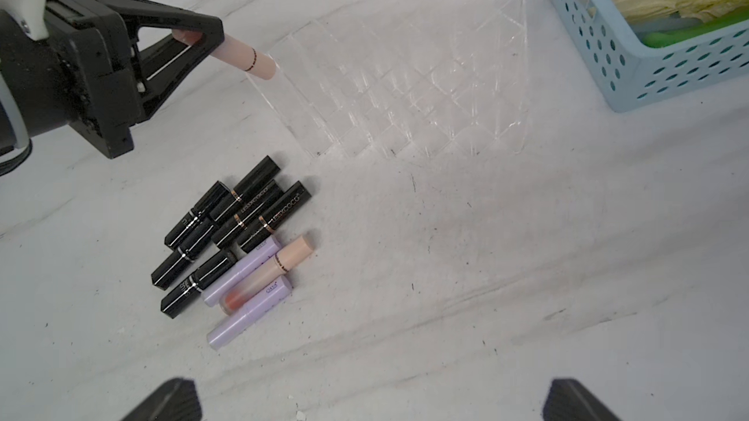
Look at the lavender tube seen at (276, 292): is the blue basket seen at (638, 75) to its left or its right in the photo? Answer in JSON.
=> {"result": "right"}
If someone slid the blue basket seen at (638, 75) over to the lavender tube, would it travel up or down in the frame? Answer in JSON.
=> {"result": "down"}
